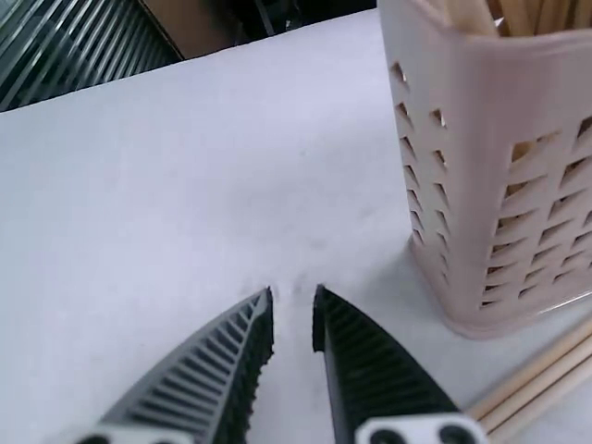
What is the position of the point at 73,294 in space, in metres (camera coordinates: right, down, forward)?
(-0.158, 0.051, 0.298)

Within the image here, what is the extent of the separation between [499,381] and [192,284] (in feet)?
0.601

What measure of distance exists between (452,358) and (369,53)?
0.867 ft

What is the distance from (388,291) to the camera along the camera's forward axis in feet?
0.762

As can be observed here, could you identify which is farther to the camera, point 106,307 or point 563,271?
point 106,307

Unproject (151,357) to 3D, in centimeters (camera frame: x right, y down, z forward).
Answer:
(-8.7, 8.0, 25.0)

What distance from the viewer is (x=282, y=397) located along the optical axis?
21.6cm

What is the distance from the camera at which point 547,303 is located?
7.92 inches

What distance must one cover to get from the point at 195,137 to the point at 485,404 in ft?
0.954

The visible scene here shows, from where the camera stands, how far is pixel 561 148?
0.114 m

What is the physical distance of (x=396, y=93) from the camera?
0.148m

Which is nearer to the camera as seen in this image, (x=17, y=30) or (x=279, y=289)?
(x=279, y=289)

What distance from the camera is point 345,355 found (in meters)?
0.102

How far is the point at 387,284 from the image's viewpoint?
235 millimetres

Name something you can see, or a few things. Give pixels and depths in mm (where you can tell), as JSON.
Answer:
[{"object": "brown board", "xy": [186, 18], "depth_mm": 1132}, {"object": "ribbed dark panel", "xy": [75, 47]}, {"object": "basket", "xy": [481, 185], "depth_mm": 125}]

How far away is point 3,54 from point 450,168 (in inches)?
29.40

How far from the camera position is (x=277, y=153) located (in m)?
0.322

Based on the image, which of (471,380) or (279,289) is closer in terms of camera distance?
(471,380)
